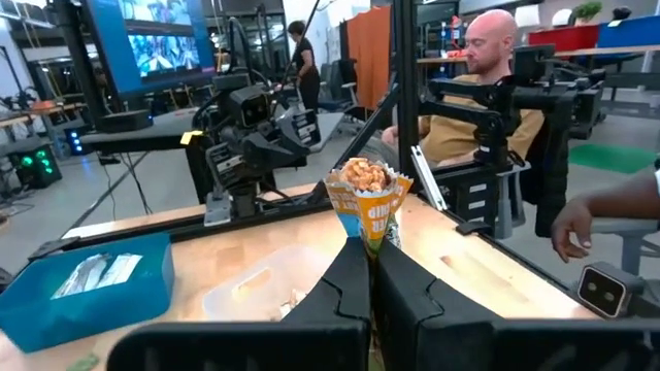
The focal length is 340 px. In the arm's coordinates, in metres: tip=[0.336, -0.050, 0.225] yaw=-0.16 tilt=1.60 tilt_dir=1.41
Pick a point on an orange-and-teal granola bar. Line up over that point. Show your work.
Orange-and-teal granola bar: at (368, 202)
Where the gripper would land: (363, 247)
Offset right in the picture ≈ 0.003 m
Offset up in the picture ≈ -0.010 m (as if seen from straight overhead; perspective puts the point's pixel above the landing spot)
Picture right, in the arm's axes = (cos(yaw), sin(yaw)) = (cos(-0.16), sin(-0.16)) = (0.987, -0.159)
Picture up, in the arm's axes = (-sin(yaw), cos(yaw)) = (0.159, 0.987)
Move = offset right · picture right + offset up · picture up = 0.003 · (0.987, -0.159) + (-0.010) · (0.159, 0.987) = (0.001, -0.010) m
New position = tip + move = (0.336, -0.050) + (0.001, -0.010) = (0.337, -0.060) m
Length of the move = √(0.001² + (-0.010)²) = 0.010 m
Lined up before the move (within 0.02 m)? 0.010 < 0.02, so yes
